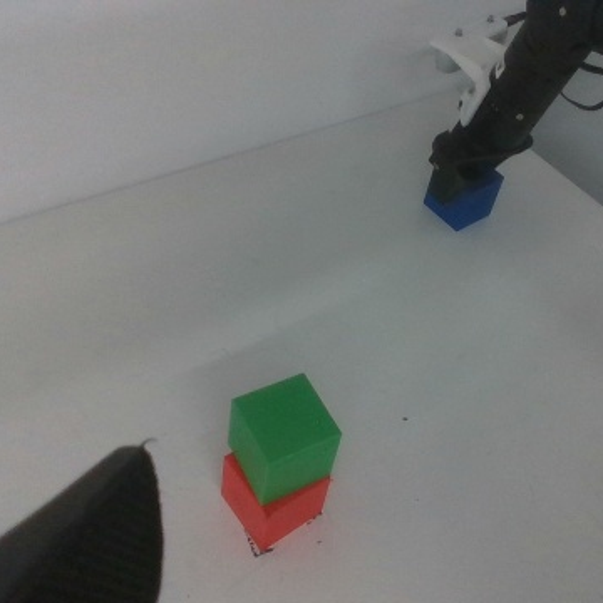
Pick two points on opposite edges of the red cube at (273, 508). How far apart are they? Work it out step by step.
Real size ≈ 5.9 cm
Endpoints: (224, 496), (312, 518)
Size in pixels = √((312 - 224)² + (518 - 496)²) = 91 px
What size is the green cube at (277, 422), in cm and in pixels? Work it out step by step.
Real size ≈ 6.6 cm
Endpoints: (262, 388), (306, 484)
Size in pixels = √((306 - 262)² + (484 - 388)²) = 106 px
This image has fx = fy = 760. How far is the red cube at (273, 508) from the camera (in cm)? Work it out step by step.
Depth = focal length · real size / size in pixels = 760 · 5.9 / 91 = 49.3 cm
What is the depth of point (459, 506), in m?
0.54
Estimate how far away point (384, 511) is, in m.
0.53
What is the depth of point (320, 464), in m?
0.45
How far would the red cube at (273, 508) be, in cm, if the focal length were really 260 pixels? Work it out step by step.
Depth = focal length · real size / size in pixels = 260 · 5.9 / 91 = 16.9 cm
